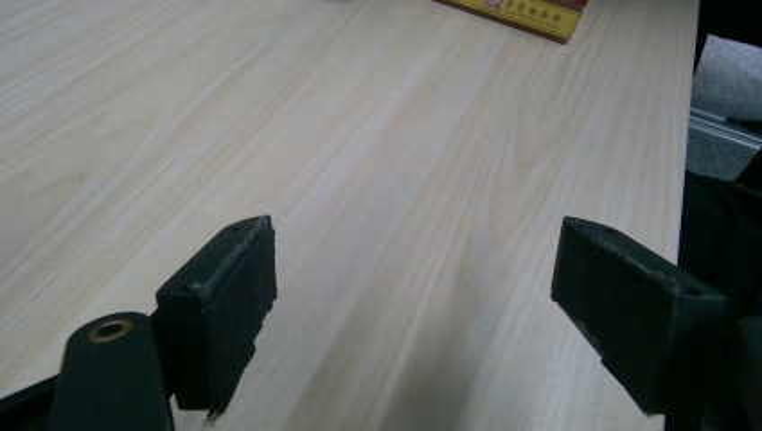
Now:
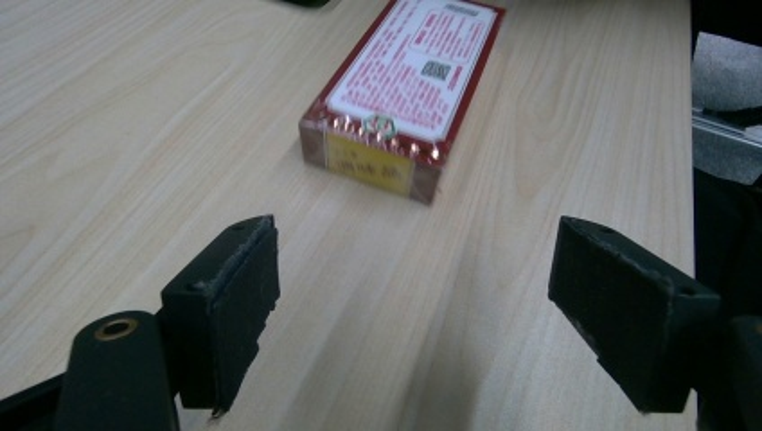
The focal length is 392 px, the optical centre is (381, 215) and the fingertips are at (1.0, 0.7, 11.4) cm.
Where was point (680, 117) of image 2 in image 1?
[678, 105]
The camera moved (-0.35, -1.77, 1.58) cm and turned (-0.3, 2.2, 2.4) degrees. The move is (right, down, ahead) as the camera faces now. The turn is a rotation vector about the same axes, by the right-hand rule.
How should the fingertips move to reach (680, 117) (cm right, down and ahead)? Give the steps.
In image 1: (678, 105)
Lens distortion: small
Without the rotation = (678, 105) rotated by (0.3, -2.2, -2.4) degrees = (651, 94)
Parallax in x = 651 − 680 = -29 px
Pixels from centre = 651 − 381 = 270 px
Depth = (focal length × move right − pixels from centre × move ahead) / parallax = (392 × (-0.35) − 270 × 1.58) / (-29) = (-137.2 − 426.6) / (-29) = -563.8 / (-29) = 19.4 cm
Right of the camera ≈ 15.0 cm
Down from the camera ≈ -4.9 cm
Offset = (right, down, depth) − fingertips = (15.0, -4.9, 19.4) − (1.0, 0.7, 11.4) = (14.0, -5.6, 8.0) cm
Would the fingertips close on that exact spot? no
